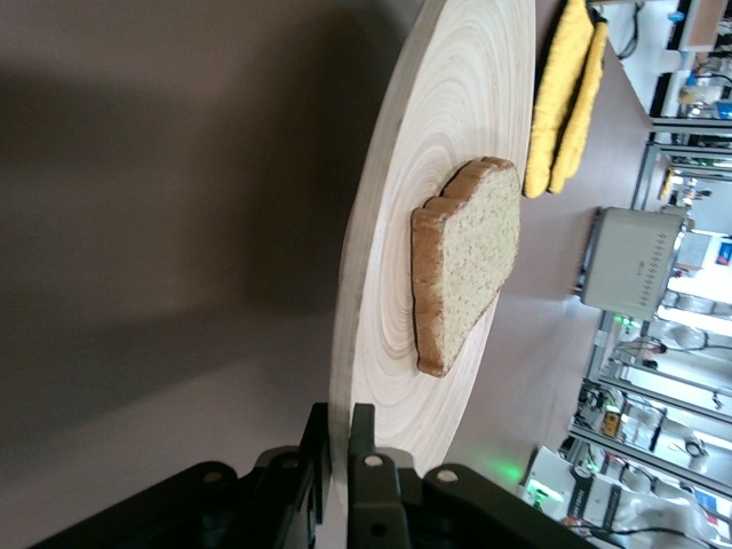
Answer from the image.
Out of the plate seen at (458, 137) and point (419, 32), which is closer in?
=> Going with point (419, 32).
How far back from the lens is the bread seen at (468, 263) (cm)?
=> Approximately 27.4 centimetres.
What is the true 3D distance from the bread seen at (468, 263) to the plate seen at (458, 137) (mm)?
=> Approximately 75 millimetres.
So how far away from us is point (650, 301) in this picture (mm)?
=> It's 999 millimetres away.
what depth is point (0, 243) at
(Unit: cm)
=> Somewhere near 14.2 centimetres.
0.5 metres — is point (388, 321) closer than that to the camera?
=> Yes.
